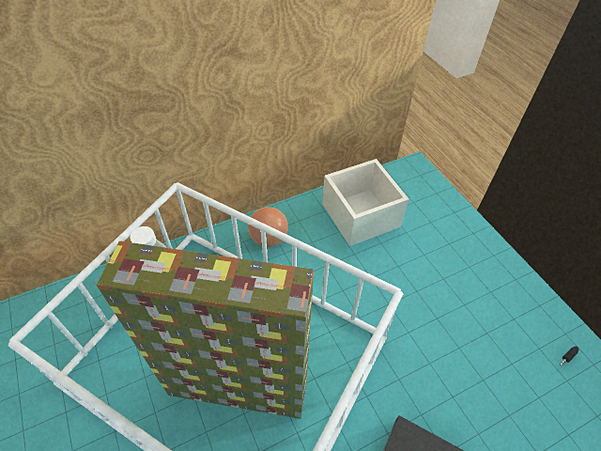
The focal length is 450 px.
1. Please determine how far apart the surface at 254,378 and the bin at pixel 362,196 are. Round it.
44 centimeters
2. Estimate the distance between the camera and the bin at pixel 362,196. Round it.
84 centimeters
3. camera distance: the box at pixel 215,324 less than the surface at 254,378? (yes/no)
yes
